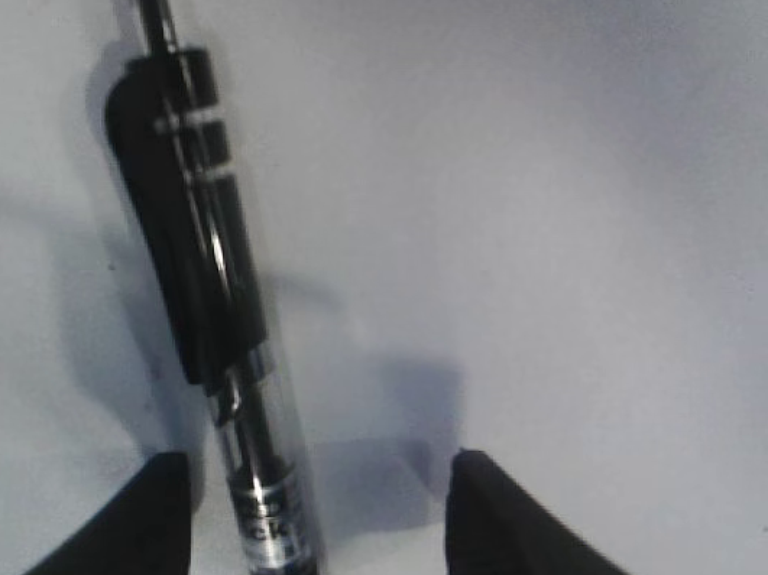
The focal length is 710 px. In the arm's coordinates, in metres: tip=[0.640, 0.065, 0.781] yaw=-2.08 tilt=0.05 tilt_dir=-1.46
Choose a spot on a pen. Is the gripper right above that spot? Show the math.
Pen: at (165, 130)
Spot straight below the gripper: (318, 504)
Error right in the image ≈ -0.020 m
Error up in the image ≈ 0.062 m
Image right, in the arm's axes = (cos(yaw), sin(yaw)) = (cos(-2.08), sin(-2.08)) = (-0.487, -0.873)
Image up, in the arm's axes = (-sin(yaw), cos(yaw)) = (0.873, -0.487)
Move = error right × image right + error up × image up = -0.020 × (-0.487, -0.873) + 0.062 × (0.873, -0.487) = (0.064, -0.013) m
New position = tip + move = (0.640, 0.065) + (0.064, -0.013) = (0.704, 0.052) m
Length of the move = √(0.064² + (-0.013)²) = 0.065 m
Lined up (within 0.02 m)? 0.065 ≥ 0.02, so no
